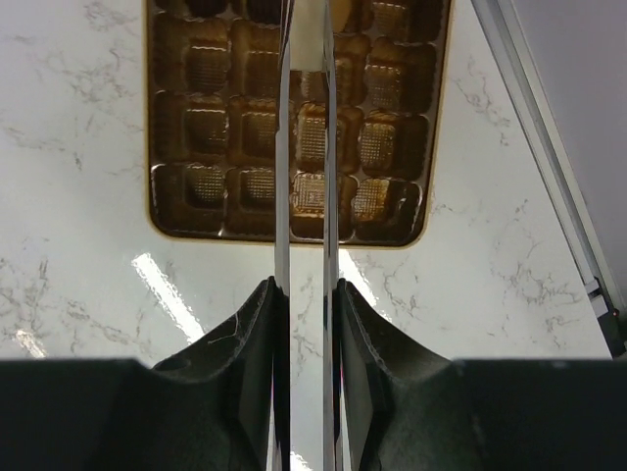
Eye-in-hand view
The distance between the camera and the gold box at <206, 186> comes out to 0.25 m.
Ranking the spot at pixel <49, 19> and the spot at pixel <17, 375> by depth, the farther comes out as the spot at pixel <49, 19>.
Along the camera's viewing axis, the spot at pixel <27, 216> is 0.28 m out.
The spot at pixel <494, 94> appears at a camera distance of 0.30 m.
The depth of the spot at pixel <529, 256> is 0.33 m.
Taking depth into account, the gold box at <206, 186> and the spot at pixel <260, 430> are 0.18 m apart.
